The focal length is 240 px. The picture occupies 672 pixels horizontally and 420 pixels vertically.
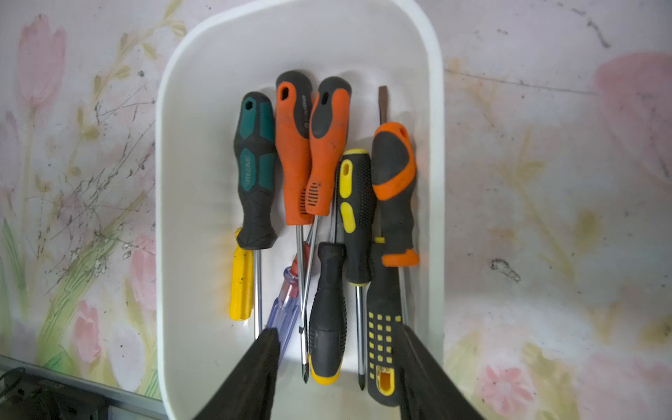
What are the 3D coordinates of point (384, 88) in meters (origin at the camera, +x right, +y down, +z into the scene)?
(0.037, -0.078, 0.167)

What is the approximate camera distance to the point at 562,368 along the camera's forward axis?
0.139 meters

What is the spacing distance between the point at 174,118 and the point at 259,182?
0.214 feet

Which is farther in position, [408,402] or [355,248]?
[355,248]

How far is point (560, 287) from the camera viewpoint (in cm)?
14.0

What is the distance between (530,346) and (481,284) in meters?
0.042

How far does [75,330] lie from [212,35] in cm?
36.9

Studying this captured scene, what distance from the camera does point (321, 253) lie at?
0.538 ft

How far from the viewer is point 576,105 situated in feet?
0.449

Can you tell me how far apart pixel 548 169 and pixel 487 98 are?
54mm

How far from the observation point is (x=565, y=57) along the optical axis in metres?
0.138

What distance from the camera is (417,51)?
0.359ft

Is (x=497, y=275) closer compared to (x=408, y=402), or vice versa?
(x=408, y=402)

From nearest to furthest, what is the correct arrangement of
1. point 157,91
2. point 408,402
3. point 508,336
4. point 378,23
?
point 408,402, point 378,23, point 508,336, point 157,91

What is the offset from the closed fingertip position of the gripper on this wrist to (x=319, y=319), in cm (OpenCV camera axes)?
(-0.9, 2.1, 6.3)

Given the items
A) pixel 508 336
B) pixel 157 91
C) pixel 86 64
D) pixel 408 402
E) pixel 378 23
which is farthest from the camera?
pixel 86 64

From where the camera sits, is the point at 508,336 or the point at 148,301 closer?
the point at 508,336

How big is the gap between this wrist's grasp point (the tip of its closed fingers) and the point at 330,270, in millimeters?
67

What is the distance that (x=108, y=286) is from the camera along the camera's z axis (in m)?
0.266

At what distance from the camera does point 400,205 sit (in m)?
0.137

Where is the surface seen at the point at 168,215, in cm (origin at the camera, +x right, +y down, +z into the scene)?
(-10.6, 0.6, 15.1)

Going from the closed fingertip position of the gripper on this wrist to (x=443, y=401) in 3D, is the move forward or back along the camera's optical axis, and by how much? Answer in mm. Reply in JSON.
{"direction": "back", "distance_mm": 36}

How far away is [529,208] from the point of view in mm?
144

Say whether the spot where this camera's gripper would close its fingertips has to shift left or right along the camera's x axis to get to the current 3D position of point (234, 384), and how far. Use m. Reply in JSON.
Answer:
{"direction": "left", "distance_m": 0.028}

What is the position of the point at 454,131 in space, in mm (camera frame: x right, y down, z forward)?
(80, -45, 154)

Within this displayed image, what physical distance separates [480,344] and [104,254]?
1.237ft

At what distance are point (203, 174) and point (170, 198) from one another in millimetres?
30
